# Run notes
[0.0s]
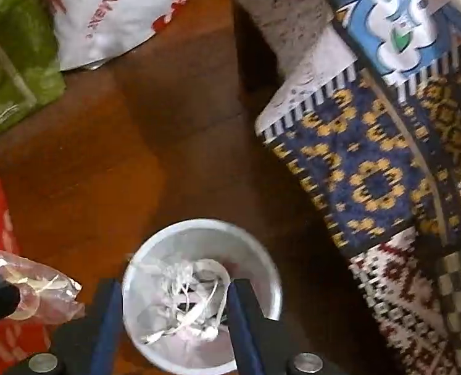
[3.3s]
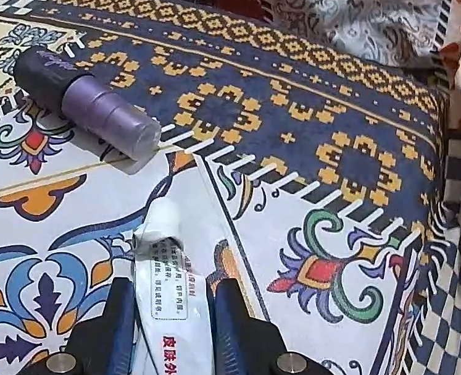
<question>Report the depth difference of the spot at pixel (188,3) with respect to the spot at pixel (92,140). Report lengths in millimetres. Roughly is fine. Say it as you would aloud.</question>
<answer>eighty-one millimetres</answer>
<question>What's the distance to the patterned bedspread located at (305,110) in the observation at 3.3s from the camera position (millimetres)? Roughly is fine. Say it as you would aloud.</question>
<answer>one hundred eighty-seven millimetres</answer>
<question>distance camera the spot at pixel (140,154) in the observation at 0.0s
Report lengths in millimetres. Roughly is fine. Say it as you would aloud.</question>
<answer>six hundred ninety-seven millimetres</answer>
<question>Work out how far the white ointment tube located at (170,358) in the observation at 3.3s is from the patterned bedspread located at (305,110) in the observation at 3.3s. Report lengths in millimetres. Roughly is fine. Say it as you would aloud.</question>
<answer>one hundred thirty-two millimetres</answer>
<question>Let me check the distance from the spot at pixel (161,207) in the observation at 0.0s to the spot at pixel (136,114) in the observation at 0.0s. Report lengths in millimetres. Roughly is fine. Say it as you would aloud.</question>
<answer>two hundred five millimetres</answer>
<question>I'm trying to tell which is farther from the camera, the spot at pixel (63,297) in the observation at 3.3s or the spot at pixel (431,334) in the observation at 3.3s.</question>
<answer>the spot at pixel (431,334) in the observation at 3.3s</answer>
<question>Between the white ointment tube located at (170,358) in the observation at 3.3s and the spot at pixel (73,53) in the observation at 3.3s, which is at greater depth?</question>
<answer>the spot at pixel (73,53) in the observation at 3.3s</answer>
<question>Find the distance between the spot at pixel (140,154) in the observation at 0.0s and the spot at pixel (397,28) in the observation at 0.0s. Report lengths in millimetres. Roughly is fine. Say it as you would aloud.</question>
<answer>five hundred fifty-six millimetres</answer>
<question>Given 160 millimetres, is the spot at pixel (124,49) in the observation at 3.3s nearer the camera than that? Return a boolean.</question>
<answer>false</answer>
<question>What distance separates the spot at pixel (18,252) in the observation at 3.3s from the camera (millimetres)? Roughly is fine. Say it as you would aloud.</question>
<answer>one hundred twenty-nine millimetres</answer>
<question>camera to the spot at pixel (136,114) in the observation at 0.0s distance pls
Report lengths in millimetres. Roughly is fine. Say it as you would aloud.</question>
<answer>seven hundred twenty-nine millimetres</answer>
